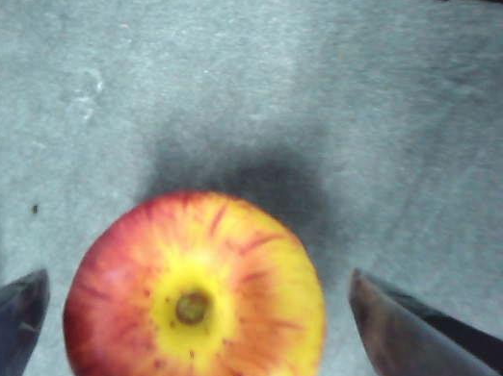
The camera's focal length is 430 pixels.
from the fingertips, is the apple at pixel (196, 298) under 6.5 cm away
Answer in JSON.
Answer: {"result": true}
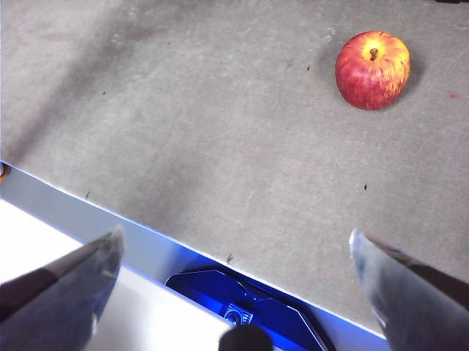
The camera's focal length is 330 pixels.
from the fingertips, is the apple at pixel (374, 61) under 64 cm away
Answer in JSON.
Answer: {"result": true}
